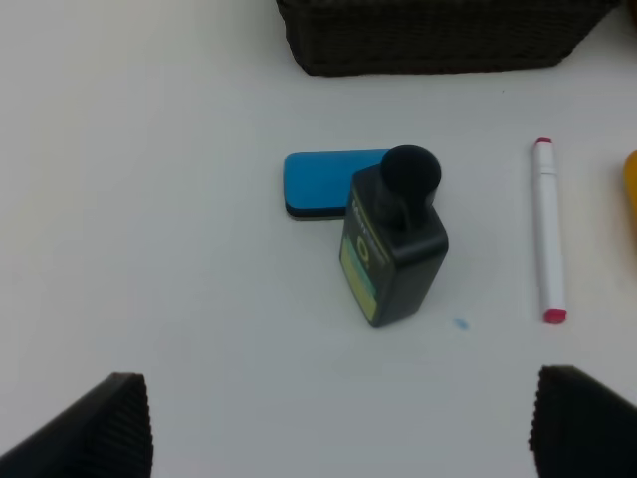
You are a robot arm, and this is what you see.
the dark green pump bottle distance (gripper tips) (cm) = 20
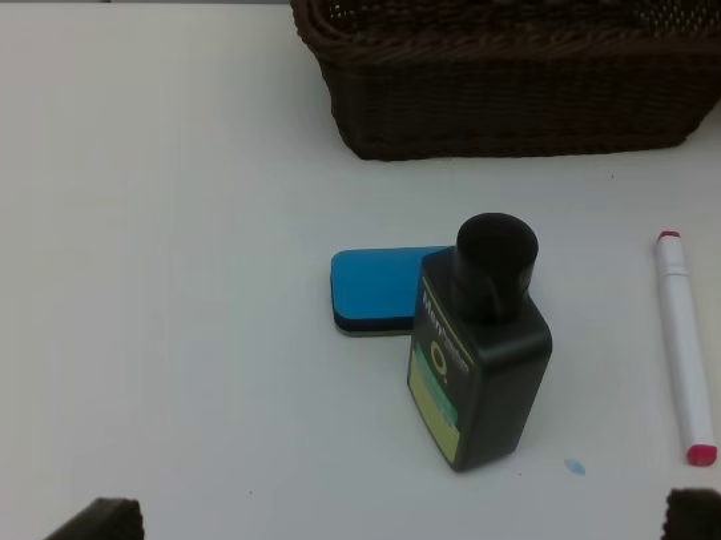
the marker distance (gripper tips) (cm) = 38
